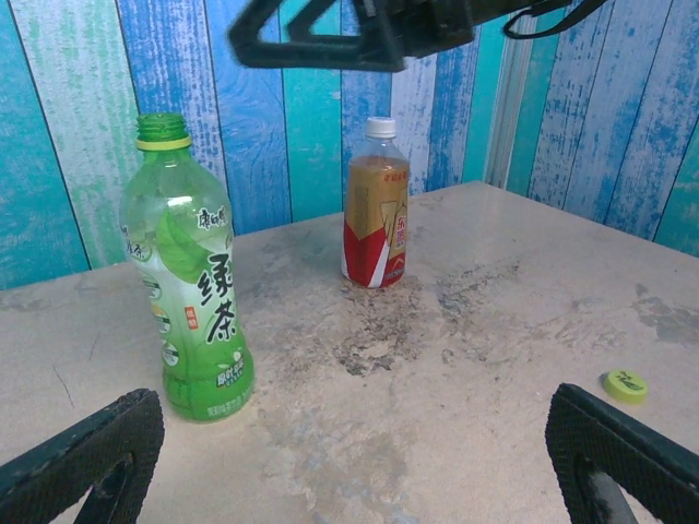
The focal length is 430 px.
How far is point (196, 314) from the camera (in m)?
0.274
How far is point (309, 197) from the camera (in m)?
0.680
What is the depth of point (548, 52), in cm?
75.1
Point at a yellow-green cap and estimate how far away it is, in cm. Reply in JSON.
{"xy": [626, 384], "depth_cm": 34.9}
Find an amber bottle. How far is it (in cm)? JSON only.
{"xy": [376, 207], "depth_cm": 44.5}
